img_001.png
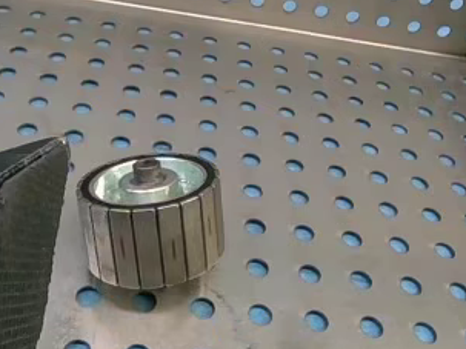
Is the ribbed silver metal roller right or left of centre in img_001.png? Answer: left
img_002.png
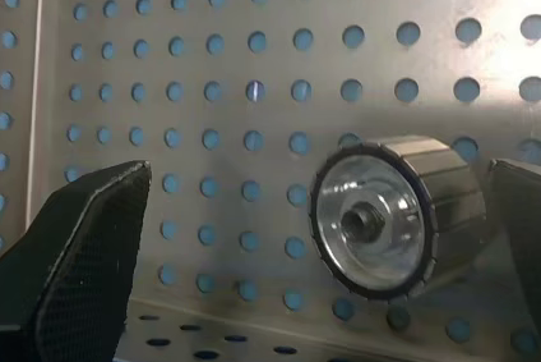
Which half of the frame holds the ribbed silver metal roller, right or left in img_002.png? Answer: right
